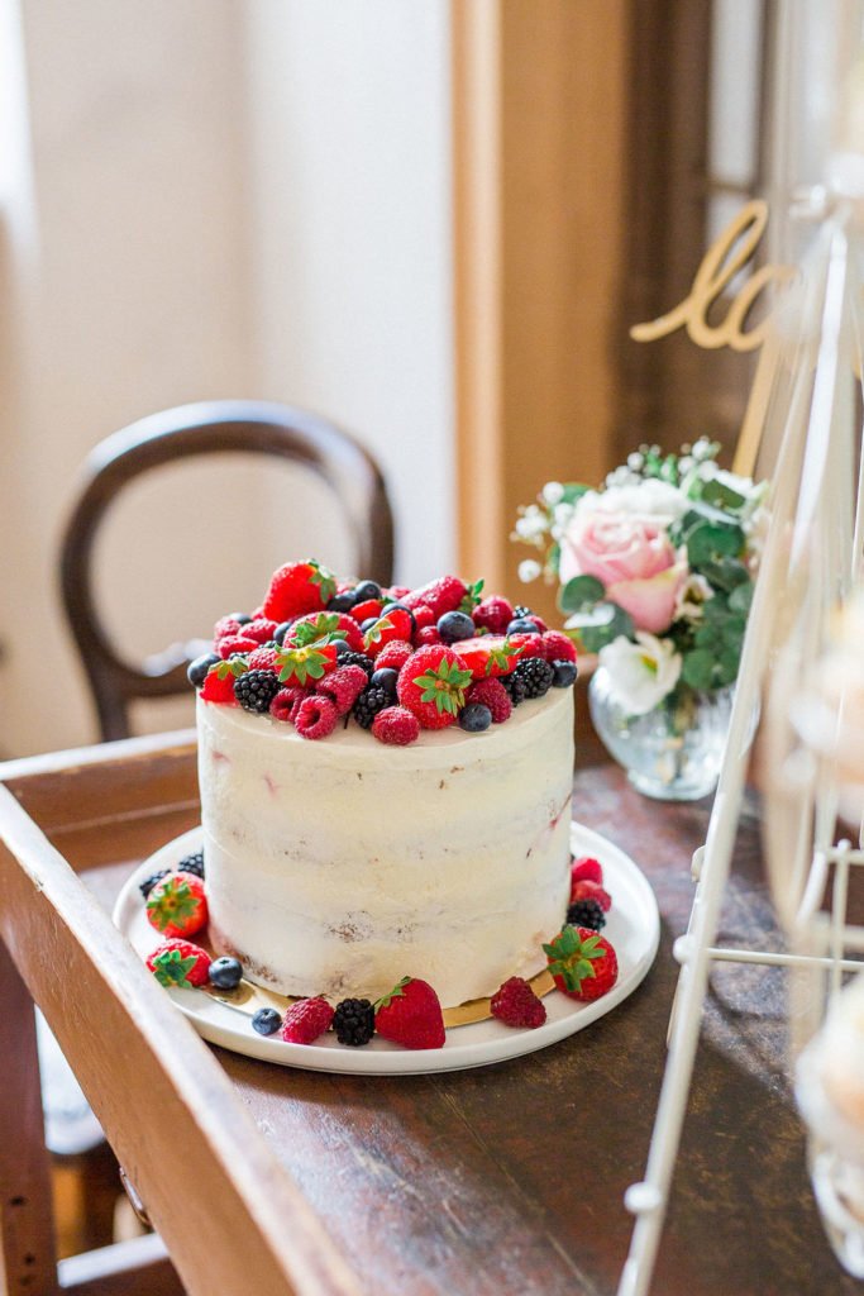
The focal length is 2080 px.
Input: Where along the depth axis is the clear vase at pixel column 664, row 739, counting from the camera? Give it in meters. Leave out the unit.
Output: 1.238
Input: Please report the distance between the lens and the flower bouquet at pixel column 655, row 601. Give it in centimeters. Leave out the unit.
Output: 118.9
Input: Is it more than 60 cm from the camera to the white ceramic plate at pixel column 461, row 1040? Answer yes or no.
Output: yes
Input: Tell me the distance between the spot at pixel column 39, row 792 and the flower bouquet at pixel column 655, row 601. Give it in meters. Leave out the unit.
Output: 0.381
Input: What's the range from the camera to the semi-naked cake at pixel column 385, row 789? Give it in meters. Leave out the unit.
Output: 0.988
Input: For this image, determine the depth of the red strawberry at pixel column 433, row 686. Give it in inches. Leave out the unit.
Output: 39.1
